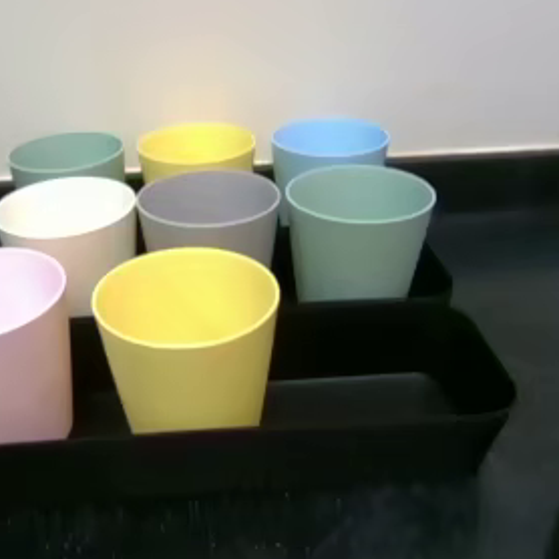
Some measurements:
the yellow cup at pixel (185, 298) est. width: 7cm
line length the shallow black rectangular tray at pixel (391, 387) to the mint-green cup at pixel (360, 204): 10cm
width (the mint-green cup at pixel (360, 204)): 7cm
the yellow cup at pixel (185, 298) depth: 30cm
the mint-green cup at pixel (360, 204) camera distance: 36cm
